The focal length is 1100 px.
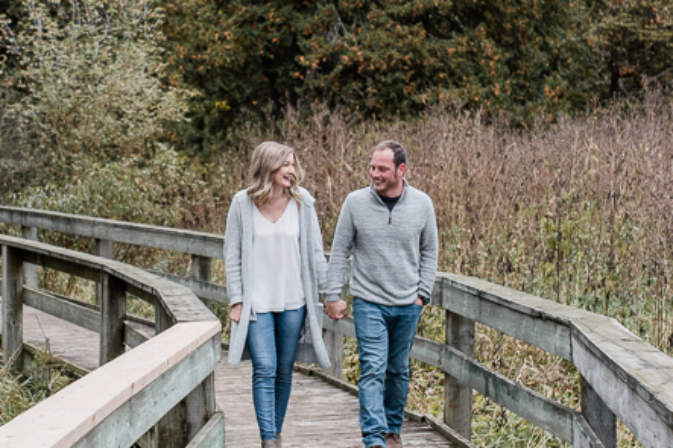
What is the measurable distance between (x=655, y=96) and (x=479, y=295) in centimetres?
1395

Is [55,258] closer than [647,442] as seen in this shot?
No

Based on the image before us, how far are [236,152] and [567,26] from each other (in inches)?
501

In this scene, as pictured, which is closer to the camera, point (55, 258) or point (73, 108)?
point (55, 258)

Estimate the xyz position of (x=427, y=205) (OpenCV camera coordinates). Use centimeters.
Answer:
(48, -10, 597)

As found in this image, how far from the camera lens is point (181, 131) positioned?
76.9 feet

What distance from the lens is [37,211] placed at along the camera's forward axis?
453 inches

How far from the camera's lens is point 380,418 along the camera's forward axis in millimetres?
5844

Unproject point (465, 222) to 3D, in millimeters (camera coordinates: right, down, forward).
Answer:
(1152, -13, 10059)

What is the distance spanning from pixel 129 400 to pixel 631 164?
22.6 ft

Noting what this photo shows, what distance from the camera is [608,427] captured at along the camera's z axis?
421cm

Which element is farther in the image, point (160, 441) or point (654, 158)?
point (654, 158)

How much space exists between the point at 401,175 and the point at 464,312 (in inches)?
33.3

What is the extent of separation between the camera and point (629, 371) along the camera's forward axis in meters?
3.48

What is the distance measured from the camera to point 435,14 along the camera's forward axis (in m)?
24.6

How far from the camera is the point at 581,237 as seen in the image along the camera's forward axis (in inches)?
364

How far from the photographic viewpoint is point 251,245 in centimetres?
576

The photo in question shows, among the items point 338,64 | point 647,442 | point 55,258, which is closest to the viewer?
point 647,442

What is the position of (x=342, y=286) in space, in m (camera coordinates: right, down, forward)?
(0.03, 0.34, 6.07)

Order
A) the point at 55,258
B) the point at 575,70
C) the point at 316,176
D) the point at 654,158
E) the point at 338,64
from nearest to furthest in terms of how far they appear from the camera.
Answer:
the point at 55,258
the point at 654,158
the point at 316,176
the point at 338,64
the point at 575,70

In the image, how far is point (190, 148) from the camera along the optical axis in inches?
937

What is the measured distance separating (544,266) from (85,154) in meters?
8.99

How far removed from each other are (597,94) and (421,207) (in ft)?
81.5
